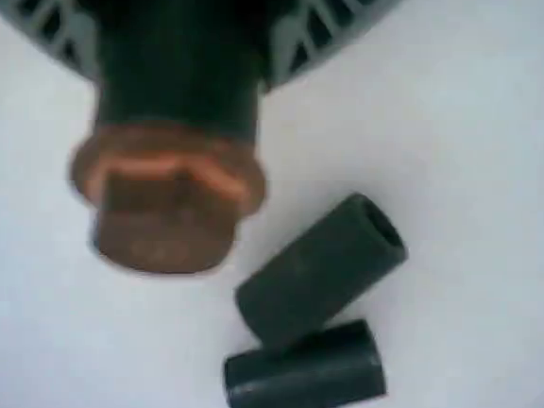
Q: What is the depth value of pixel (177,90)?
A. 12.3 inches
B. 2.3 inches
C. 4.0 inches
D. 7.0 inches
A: B. 2.3 inches
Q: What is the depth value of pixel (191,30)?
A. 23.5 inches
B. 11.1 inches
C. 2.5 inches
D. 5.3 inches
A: C. 2.5 inches
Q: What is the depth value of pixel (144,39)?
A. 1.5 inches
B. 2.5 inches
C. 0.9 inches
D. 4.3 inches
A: B. 2.5 inches
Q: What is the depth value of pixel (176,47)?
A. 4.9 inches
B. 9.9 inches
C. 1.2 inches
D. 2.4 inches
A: D. 2.4 inches
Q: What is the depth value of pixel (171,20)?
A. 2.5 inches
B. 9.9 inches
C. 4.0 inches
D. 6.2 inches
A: A. 2.5 inches
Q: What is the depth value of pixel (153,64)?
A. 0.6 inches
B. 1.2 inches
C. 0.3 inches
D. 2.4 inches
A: D. 2.4 inches
